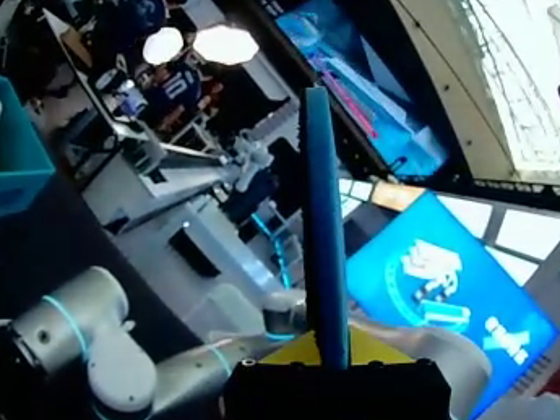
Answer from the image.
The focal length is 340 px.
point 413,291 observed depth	1.5 m
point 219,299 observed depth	1.7 m
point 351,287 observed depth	1.6 m
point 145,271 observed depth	2.6 m
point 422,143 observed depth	6.1 m
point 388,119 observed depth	6.1 m
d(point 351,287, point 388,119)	5.3 m
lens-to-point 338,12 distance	5.6 m
